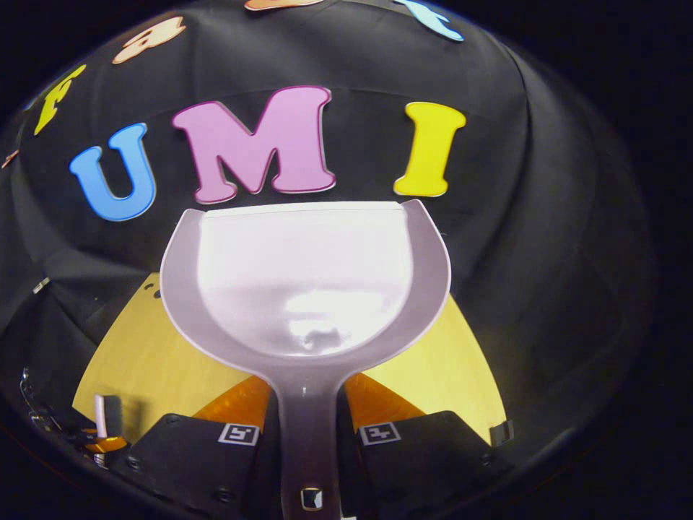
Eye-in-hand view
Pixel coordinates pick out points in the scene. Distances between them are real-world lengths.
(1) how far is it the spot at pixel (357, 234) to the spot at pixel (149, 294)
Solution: roughly 62.7 cm
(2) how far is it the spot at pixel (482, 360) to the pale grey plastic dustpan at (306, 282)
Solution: roughly 53.5 cm
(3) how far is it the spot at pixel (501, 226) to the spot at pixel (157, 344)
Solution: roughly 93.3 cm
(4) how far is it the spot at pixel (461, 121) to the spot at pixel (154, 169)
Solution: roughly 60.5 cm
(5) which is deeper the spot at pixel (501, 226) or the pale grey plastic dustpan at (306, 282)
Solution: The spot at pixel (501, 226) is the farther one.
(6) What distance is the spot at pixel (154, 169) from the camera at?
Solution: 29.6 cm or so.
